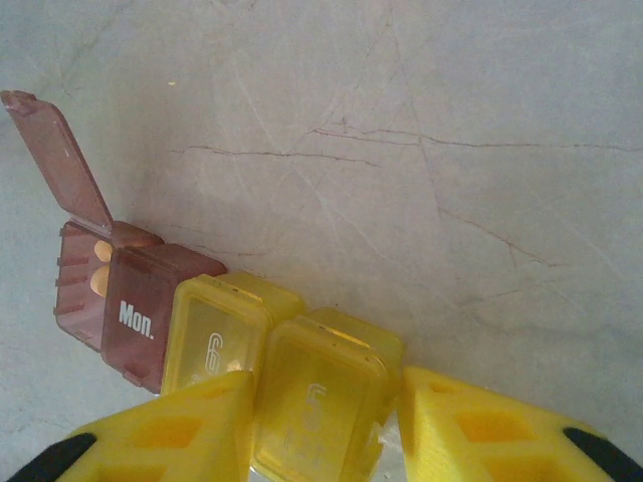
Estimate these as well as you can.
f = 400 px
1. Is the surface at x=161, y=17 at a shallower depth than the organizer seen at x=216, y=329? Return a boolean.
False
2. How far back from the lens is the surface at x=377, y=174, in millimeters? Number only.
100
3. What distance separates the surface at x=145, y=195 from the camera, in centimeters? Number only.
14.1
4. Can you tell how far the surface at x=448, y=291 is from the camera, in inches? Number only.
3.7
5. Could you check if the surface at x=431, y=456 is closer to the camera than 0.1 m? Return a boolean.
True
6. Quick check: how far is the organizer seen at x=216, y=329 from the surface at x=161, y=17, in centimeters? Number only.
10.5
